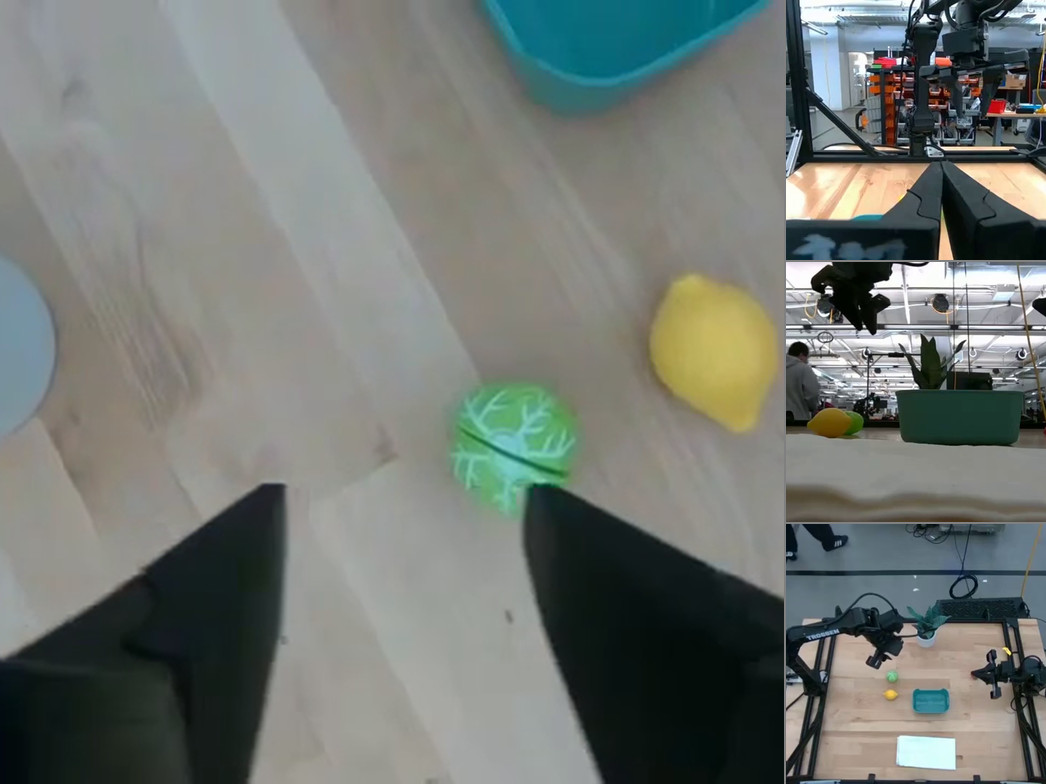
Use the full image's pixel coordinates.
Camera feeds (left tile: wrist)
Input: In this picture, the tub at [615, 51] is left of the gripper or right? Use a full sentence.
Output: To grasp the tub at [615, 51], the jaws have to slide right.
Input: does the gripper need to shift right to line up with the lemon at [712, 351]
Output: yep
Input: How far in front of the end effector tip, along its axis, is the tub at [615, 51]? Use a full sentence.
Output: For the fingertips to be even with the tub at [615, 51], the arm must advance 22.2 centimetres.
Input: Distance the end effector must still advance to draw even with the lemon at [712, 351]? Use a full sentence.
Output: For the fingertips to be even with the lemon at [712, 351], the arm must advance 14.8 centimetres.
